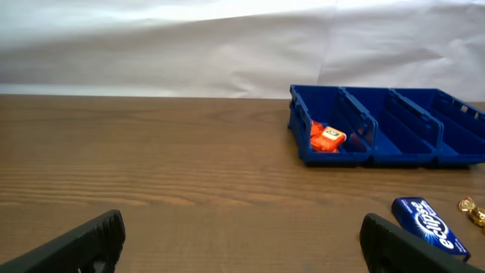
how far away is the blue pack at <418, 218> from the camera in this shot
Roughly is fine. 28 centimeters.
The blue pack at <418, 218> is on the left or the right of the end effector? Right.
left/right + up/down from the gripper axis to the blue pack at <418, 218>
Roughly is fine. 20 centimeters to the right and 14 centimeters down.
